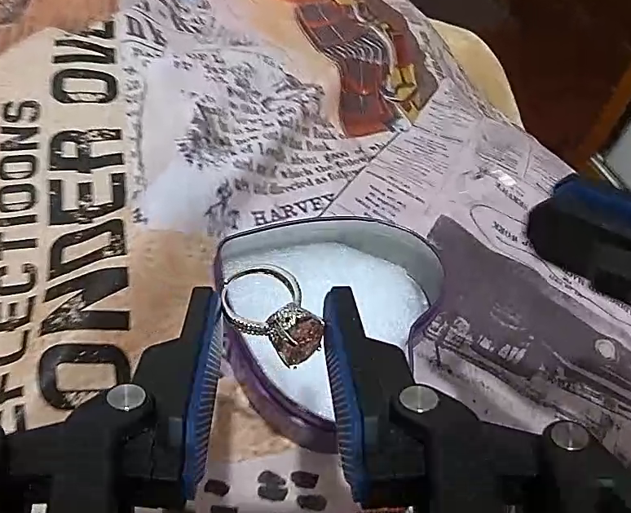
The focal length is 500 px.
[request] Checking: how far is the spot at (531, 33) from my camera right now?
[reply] About 184 cm from the camera.
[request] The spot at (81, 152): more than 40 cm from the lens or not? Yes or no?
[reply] no
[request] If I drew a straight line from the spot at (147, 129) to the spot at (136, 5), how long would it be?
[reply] That's roughly 22 cm.
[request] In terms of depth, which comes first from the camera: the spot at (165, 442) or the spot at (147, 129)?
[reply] the spot at (165, 442)
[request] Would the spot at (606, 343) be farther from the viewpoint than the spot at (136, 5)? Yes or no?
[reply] no
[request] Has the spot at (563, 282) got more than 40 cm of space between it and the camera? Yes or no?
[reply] no
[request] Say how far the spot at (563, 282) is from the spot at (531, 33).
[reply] 199 cm
